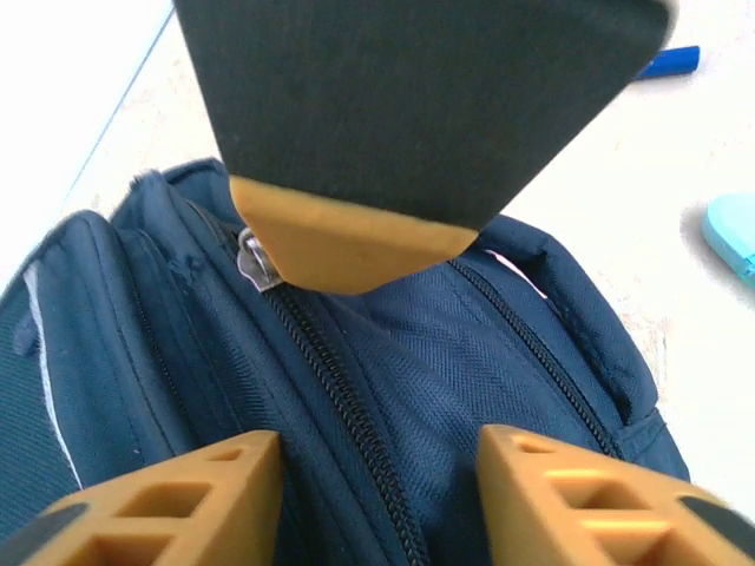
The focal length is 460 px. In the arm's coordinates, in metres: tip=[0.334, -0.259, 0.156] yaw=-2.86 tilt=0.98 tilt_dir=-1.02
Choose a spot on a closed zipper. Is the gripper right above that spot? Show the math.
Closed zipper: at (342, 401)
Where the gripper would land: (378, 448)
Gap right in the picture ~ -0.008 m
Gap up in the picture ~ 0.010 m
Picture right, in the arm's axes = (cos(yaw), sin(yaw)) = (cos(-2.86), sin(-2.86)) = (-0.961, -0.278)
Picture up, in the arm's axes = (-sin(yaw), cos(yaw)) = (0.278, -0.961)
Move = gap right * picture right + gap up * picture up = -0.008 * (-0.961, -0.278) + 0.010 * (0.278, -0.961) = (0.010, -0.007) m
Target = tip + move = (0.334, -0.259) + (0.010, -0.007) = (0.344, -0.266) m
Distance to move = sqrt(0.010**2 + (-0.007)**2) = 0.012 m
Lined up (within 0.02 m)? 0.012 < 0.02, so yes
